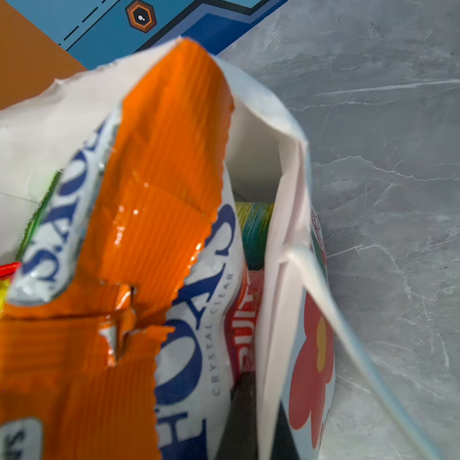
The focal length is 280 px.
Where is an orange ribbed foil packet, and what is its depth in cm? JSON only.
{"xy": [80, 400], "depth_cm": 5.6}
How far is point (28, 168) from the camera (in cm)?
15.0
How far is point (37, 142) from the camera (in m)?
0.136
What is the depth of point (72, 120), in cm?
12.1
